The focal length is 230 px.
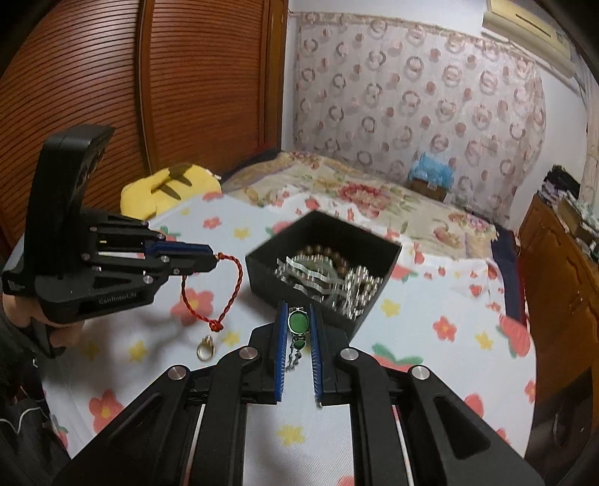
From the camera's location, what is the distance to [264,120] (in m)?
1.205

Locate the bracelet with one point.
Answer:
(225,292)

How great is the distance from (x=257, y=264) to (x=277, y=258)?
0.196 feet

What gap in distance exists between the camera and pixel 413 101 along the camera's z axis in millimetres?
1411

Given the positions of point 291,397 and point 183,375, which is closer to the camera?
point 183,375

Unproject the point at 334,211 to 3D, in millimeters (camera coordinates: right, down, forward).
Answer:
(126, -147, 809)

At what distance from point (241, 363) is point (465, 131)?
2.094 meters

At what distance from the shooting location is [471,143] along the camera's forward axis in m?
1.317

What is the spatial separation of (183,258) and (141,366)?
0.136 metres

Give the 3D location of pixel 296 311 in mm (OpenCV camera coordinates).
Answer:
(-1, 30, 114)

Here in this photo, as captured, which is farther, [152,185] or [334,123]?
[334,123]

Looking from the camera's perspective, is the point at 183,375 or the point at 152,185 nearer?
the point at 183,375

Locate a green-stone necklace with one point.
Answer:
(298,322)

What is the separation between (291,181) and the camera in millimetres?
1121

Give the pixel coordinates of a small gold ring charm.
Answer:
[205,351]

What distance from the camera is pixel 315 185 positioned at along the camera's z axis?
3.816ft

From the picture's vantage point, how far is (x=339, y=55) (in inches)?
57.33

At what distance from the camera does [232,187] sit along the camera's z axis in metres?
0.969

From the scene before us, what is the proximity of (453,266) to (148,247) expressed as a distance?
0.852m

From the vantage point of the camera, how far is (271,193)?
39.57 inches
